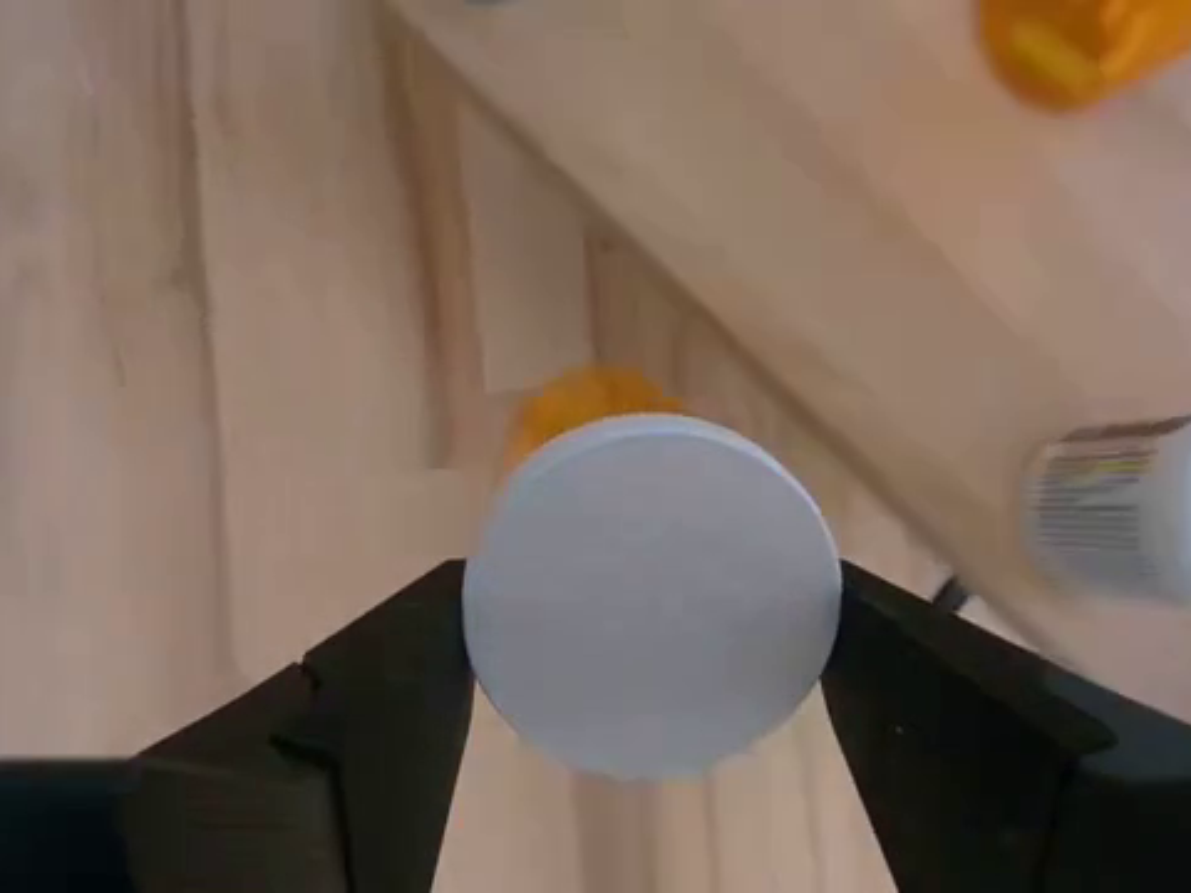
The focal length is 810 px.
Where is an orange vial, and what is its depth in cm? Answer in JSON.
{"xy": [1070, 48], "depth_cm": 16.5}
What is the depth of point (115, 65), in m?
0.282
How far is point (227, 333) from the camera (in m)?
0.283
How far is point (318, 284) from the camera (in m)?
0.289
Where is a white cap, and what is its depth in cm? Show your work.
Location: (651, 591)
Edges: (570, 764), (736, 434)
Apparent span = √((736 − 570)² + (764 − 434)²) = 369 px
True span ≈ 4.2 cm
Depth = focal length × true span ÷ apparent span = 810 × 4.2 ÷ 369 = 9.2 cm
